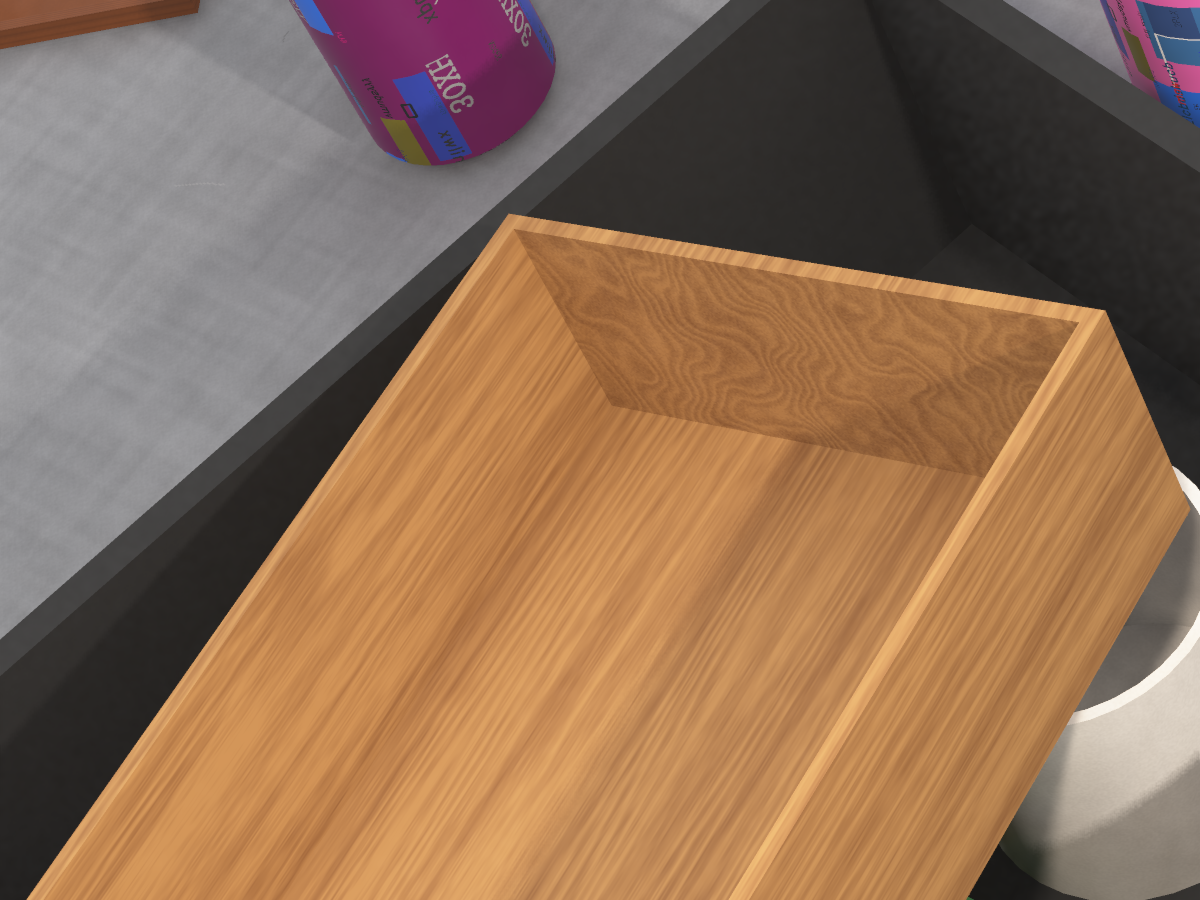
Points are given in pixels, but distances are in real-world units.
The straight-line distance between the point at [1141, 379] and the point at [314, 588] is 0.24 m.
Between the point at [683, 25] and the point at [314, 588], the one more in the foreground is the point at [314, 588].
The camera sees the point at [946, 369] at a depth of 0.97 m.
